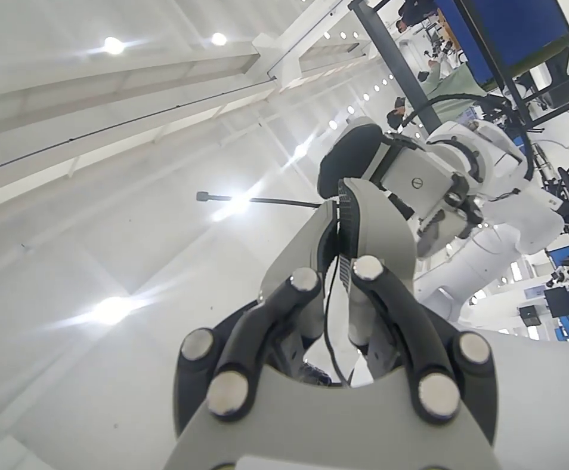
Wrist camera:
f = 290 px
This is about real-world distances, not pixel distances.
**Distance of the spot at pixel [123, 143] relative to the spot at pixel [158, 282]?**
Looks like 1.906 m.

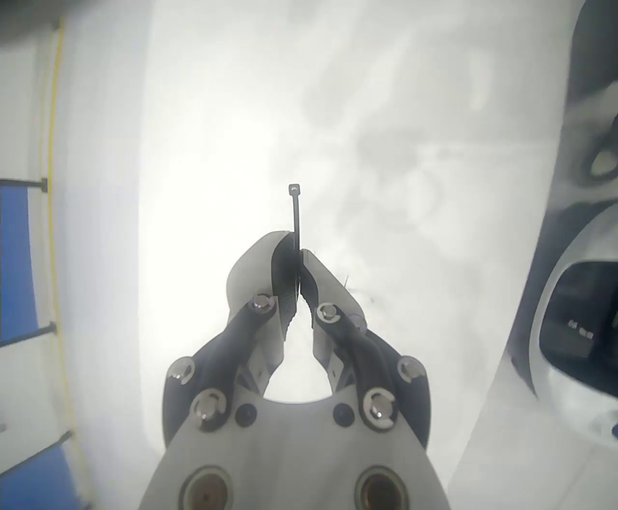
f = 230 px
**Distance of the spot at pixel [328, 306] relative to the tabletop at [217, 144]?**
Looks like 0.349 m.

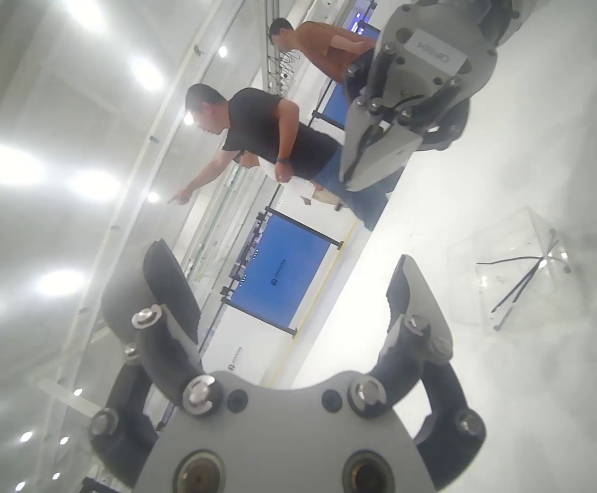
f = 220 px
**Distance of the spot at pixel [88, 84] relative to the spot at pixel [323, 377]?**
Looks like 3.763 m.

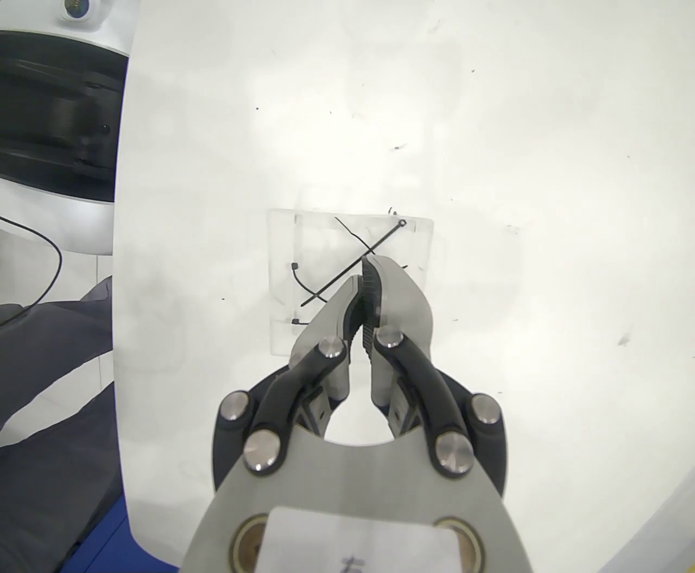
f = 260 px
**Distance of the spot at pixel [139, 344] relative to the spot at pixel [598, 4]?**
Looks like 0.414 m.

